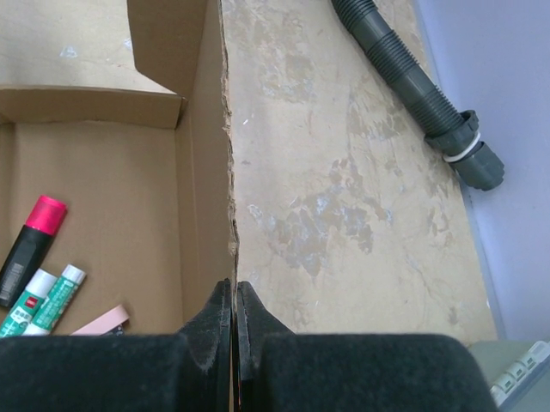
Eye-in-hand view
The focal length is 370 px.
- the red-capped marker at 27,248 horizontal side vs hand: left
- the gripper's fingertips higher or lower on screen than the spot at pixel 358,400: higher
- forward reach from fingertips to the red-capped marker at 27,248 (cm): 12.2
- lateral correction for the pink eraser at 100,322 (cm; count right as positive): -12.7
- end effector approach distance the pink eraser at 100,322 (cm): 7.9
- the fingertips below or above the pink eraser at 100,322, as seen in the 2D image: above
